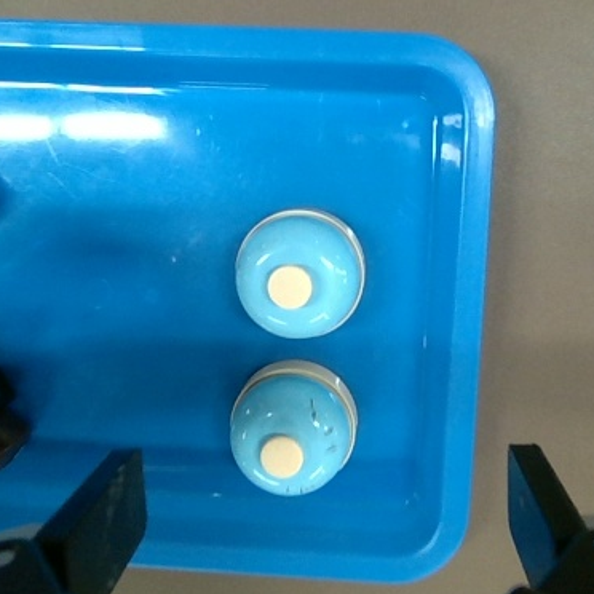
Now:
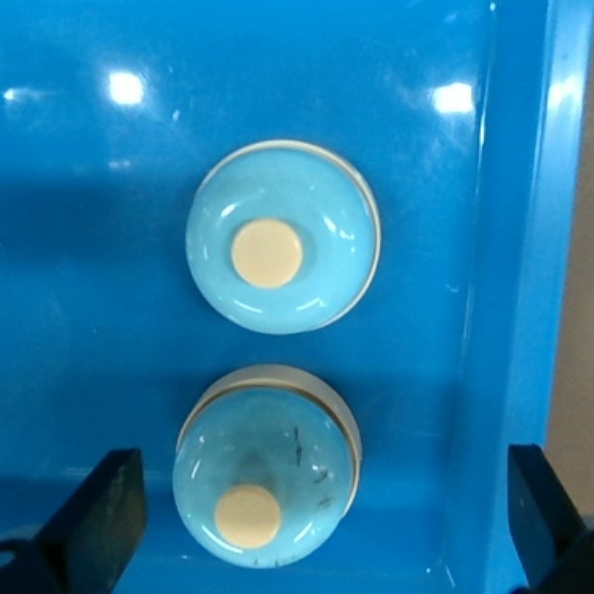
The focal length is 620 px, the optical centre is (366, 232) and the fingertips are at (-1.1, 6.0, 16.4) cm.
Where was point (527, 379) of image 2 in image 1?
[462, 366]
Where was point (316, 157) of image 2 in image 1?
[320, 221]
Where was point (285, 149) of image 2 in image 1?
[299, 217]
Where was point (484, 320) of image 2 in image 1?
[435, 326]
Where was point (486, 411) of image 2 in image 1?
[438, 388]
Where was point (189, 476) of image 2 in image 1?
[241, 432]
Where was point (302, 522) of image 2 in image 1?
[318, 461]
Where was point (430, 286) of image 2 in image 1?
[400, 302]
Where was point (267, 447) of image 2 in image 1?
[293, 413]
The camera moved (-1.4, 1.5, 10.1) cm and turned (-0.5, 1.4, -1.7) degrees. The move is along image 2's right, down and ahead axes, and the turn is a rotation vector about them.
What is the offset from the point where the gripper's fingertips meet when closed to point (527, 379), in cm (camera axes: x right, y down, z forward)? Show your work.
Match in image 1: (462, 366)
Lens distortion: small
Corrected for the turn = (462, 366) rotated by (0.5, -1.4, 1.7) degrees = (442, 362)
Shift in x = 442 - 527 = -85 px
Pixels from centre = 442 - 366 = 76 px
Depth = (focal length × move right - pixels from centre × move ahead) / shift = (620 × (-1.4) - 76 × 10.1) / (-85) = (-868 - 767.6) / (-85) = -1635.6 / (-85) = 19.2 cm
Right of the camera = (x - centre x) × depth / focal length = (527 - 366) × 19.2 / 620 = 5.0 cm
Down from the camera = (y - centre y) × depth / focal length = (379 - 232) × 19.2 / 620 = 4.6 cm
From the fingertips = (right, down, depth) - fingertips = (5.0, 4.6, 19.2) - (-1.1, 6.0, 16.4) = (6.1, -1.4, 2.8) cm
If I closed now, would that point be between the fingertips? no
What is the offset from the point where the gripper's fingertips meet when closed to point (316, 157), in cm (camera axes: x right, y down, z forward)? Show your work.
Match in image 1: (320, 221)
Lens distortion: small
Corrected for the turn = (320, 221) rotated by (0.5, -1.4, 1.7) degrees = (305, 214)
Shift in y = 214 - 157 = 57 px
Pixels from centre = 214 - 232 = -18 px
Depth = (focal length × move down - pixels from centre × move ahead) / shift = (620 × 1.5 - (-18) × 10.1) / 57 = (930 - (-181.8)) / 57 = 1111.8 / 57 = 19.5 cm
Right of the camera = (x - centre x) × depth / focal length = (316 - 366) × 19.5 / 620 = -1.6 cm
Down from the camera = (y - centre y) × depth / focal length = (157 - 232) × 19.5 / 620 = -2.4 cm
From the fingertips = (right, down, depth) - fingertips = (-1.6, -2.4, 19.5) - (-1.1, 6.0, 16.4) = (-0.5, -8.4, 3.1) cm
If I closed now, would that point be between the fingertips? no
